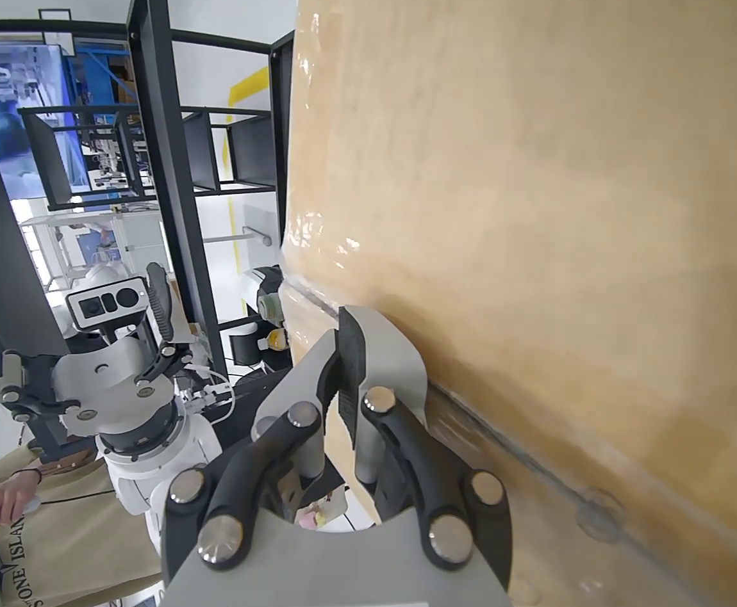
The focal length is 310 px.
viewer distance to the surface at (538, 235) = 74 millimetres
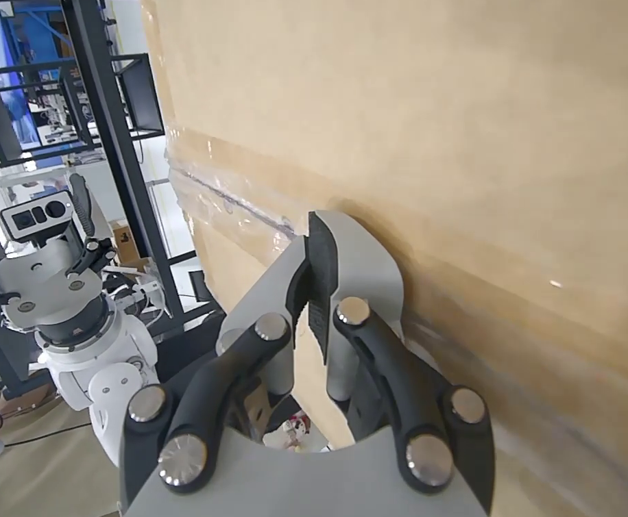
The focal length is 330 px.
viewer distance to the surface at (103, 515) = 707 millimetres
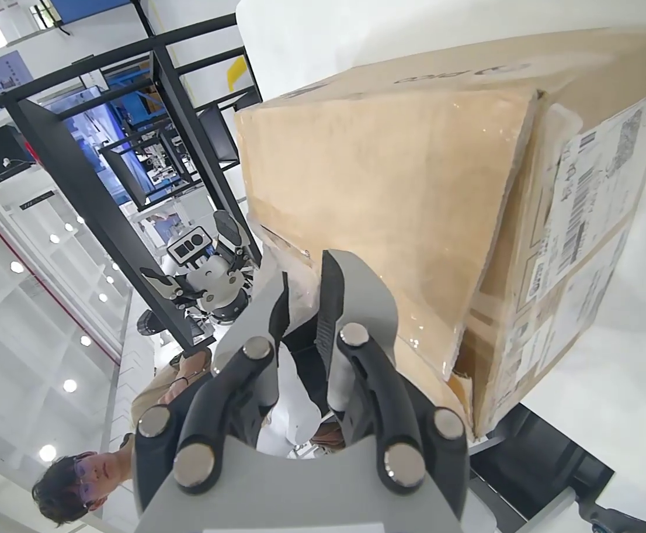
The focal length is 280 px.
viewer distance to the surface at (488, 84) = 88 millimetres
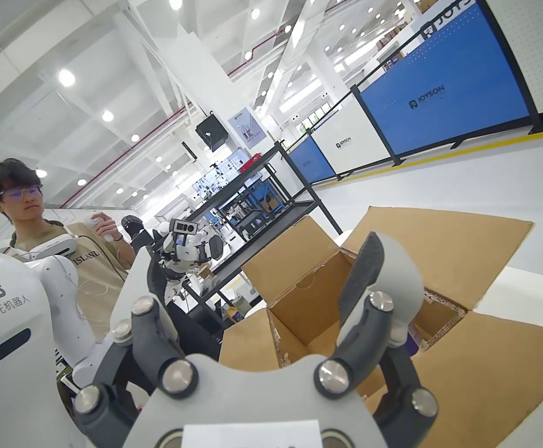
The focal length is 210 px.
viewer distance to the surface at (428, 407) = 61 millimetres
